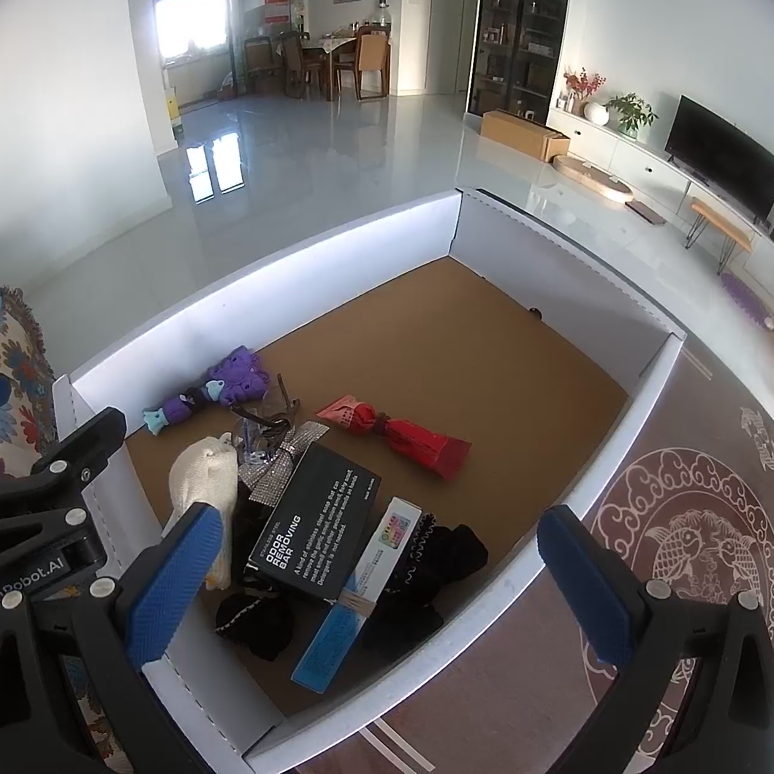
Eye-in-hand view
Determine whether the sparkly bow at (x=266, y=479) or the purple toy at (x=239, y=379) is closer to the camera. the sparkly bow
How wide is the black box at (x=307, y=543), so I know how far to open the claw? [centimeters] 5.7 cm
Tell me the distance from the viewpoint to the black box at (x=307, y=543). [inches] 8.6 in
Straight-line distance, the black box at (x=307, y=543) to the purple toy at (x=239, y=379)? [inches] 6.9 in
